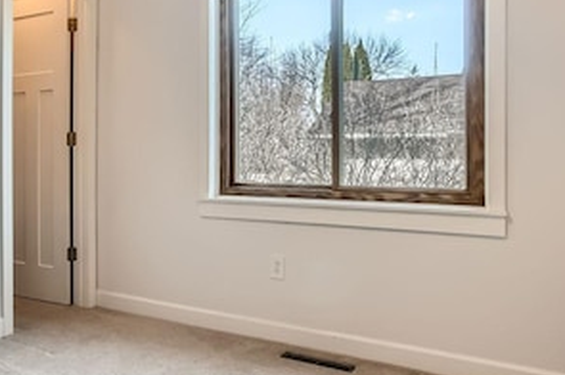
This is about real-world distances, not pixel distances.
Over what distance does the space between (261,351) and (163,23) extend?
1.86 m

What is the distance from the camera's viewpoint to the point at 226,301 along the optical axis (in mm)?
3093

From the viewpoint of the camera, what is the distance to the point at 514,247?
2.55 meters

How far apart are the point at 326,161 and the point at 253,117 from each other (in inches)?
19.0

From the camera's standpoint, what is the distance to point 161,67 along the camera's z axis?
3161 mm

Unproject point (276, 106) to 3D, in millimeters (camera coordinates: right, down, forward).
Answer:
(-51, -445, 3103)

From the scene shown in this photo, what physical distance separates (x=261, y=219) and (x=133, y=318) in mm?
983

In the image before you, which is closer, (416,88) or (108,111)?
(416,88)

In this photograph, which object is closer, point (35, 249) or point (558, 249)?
point (558, 249)

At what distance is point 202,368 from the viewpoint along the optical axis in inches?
99.6

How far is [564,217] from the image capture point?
248cm

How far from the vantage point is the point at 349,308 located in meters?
2.84

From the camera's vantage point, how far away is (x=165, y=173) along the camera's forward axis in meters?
3.19

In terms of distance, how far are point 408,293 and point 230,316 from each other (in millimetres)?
924

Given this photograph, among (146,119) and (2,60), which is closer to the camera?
(2,60)

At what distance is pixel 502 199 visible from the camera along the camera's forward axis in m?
2.55

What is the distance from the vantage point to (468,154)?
8.88 feet

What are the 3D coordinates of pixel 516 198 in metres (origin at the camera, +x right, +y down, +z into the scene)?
(0.91, 0.03, 2.55)

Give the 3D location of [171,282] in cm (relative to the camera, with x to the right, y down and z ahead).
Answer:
(-65, 55, 322)

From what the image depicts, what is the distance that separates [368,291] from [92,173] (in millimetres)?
1741

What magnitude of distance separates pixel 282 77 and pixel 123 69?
972 millimetres
